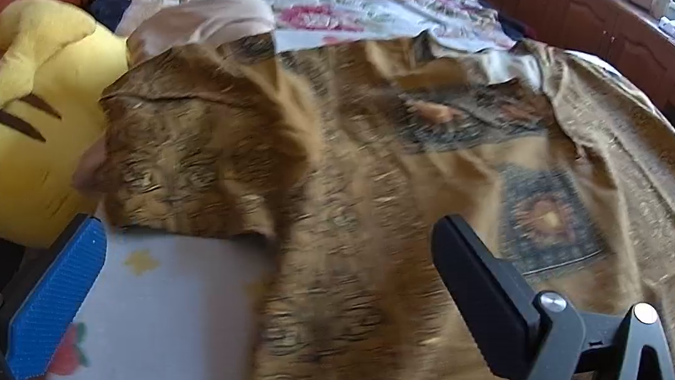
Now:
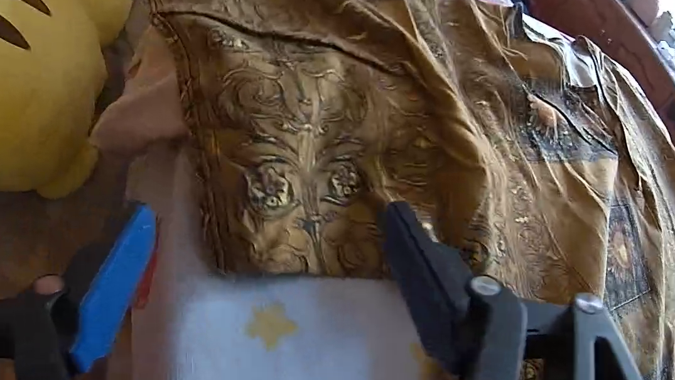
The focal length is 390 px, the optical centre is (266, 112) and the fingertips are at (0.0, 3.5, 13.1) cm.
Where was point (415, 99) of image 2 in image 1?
[257, 119]
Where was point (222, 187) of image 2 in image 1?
[113, 178]
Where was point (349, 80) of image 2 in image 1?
[207, 116]
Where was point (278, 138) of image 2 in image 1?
[144, 149]
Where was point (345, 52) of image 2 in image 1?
[205, 99]
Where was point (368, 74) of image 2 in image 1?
[221, 109]
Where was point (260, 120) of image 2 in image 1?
[135, 141]
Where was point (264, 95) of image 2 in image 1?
[140, 128]
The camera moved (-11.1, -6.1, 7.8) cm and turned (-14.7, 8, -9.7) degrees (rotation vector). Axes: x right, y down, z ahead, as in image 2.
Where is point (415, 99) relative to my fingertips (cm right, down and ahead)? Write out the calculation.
Same point in image 1: (257, 119)
Lens distortion: small
With the camera's turn undone = (257, 119) rotated by (14.7, -8, 9.7) degrees = (208, 10)
Parallax in x = 208 - 415 = -207 px
Pixels from centre = 208 - 266 = -58 px
Depth = (focal length * move right - pixels from centre * move ahead) / parallax = (390 * (-11.1) - (-58) * 7.8) / (-207) = (-4329 - (-452.4)) / (-207) = -3876.6 / (-207) = 18.7 cm
Right of the camera ≈ 7.6 cm
Down from the camera ≈ -0.7 cm
Offset = (right, down, depth) - fingertips = (7.6, -0.7, 18.7) - (0.0, 3.5, 13.1) = (7.6, -4.2, 5.6) cm
Would closing now pinch that exact spot? no
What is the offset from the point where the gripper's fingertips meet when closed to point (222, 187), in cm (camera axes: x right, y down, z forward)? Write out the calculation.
Same point in image 1: (113, 178)
Lens distortion: too large to triangulate
Depth ≈ 13.6 cm
Right of the camera = (x - centre x) * depth / focal length = (222 - 266) * 13.6 / 390 = -1.5 cm
Down from the camera = (y - centre y) * depth / focal length = (187 - 112) * 13.6 / 390 = 2.6 cm
Offset = (right, down, depth) - fingertips = (-1.5, 2.6, 13.6) - (0.0, 3.5, 13.1) = (-1.5, -0.9, 0.5) cm
Would closing now pinch that exact spot? maybe
